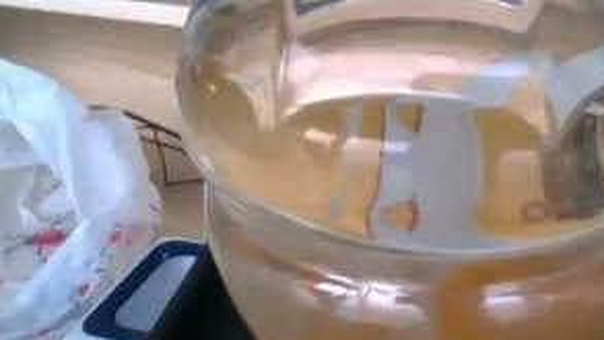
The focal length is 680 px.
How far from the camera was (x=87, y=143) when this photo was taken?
0.548m

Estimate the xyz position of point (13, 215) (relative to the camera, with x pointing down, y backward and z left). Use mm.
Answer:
(41, -626, 249)

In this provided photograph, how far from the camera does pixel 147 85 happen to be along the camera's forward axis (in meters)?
0.819

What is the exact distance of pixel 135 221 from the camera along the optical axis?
532 mm

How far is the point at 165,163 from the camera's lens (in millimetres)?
754

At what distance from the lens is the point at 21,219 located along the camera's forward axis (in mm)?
620

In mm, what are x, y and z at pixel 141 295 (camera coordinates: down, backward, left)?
(71, -389, 88)

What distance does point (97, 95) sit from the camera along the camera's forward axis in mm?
859

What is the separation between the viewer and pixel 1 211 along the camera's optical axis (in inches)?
24.89

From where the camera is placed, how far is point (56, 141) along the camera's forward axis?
58.1 cm

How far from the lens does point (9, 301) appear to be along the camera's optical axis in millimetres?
501
